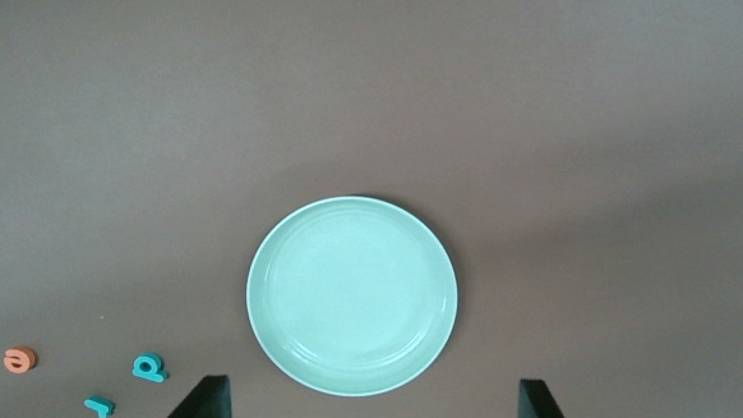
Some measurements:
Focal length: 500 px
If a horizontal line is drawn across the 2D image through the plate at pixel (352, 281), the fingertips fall below it.
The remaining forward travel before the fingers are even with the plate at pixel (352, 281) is 31.8 centimetres.
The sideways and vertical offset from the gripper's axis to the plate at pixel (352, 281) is 4.4 centimetres to the left and 4.7 centimetres down.
